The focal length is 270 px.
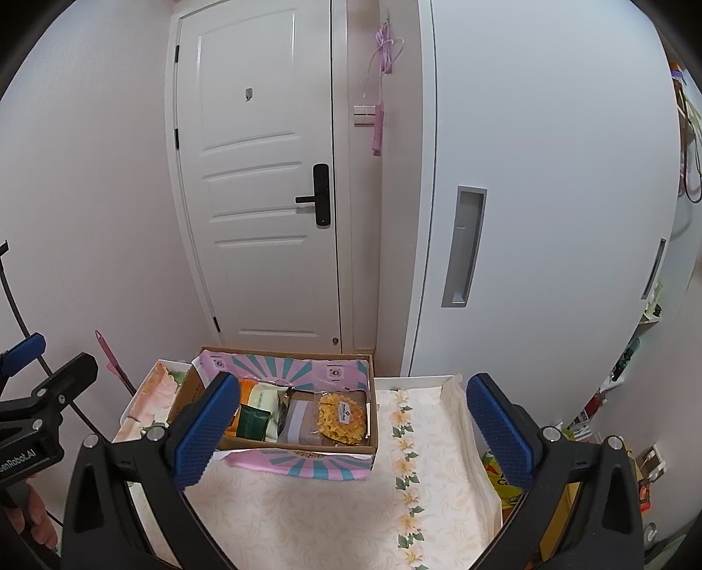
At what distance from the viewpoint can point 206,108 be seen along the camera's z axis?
846 mm

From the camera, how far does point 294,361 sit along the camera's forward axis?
0.44m

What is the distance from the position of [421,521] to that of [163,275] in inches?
52.43

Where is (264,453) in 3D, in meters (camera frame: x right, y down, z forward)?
(-0.119, 0.209, 0.310)

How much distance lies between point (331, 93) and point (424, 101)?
2.729 ft

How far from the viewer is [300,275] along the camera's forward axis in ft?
4.23

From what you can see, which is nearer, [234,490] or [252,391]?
[234,490]

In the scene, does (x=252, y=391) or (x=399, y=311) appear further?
(x=399, y=311)

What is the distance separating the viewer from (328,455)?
0.30 meters

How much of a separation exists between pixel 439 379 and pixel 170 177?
1.39 meters

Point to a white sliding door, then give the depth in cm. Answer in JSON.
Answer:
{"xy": [549, 197], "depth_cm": 31.9}

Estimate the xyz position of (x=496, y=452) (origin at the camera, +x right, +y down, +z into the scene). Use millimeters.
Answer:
(53, 56, 77)

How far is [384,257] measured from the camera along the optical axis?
92.8cm

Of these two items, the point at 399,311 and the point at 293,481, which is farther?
the point at 399,311

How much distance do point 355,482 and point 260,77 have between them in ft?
4.41

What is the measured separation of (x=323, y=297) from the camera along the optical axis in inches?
53.23

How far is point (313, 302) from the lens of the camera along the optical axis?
1372 millimetres

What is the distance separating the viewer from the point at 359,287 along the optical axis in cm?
132.0
